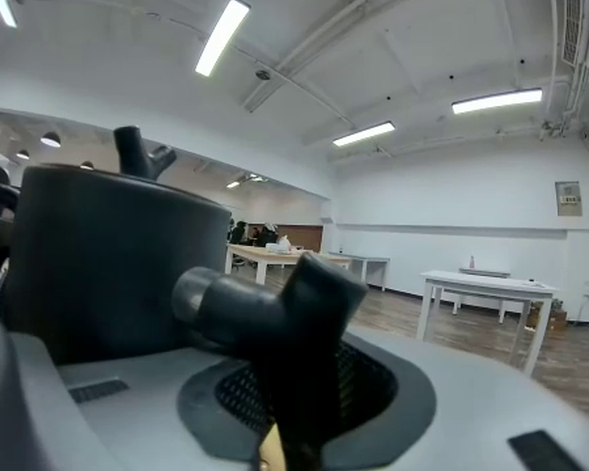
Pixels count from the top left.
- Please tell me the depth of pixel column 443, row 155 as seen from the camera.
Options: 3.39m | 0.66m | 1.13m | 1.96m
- 3.39m
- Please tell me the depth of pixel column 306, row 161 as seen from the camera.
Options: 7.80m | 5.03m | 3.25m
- 5.03m
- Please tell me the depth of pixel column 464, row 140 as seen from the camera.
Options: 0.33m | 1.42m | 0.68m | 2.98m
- 2.98m
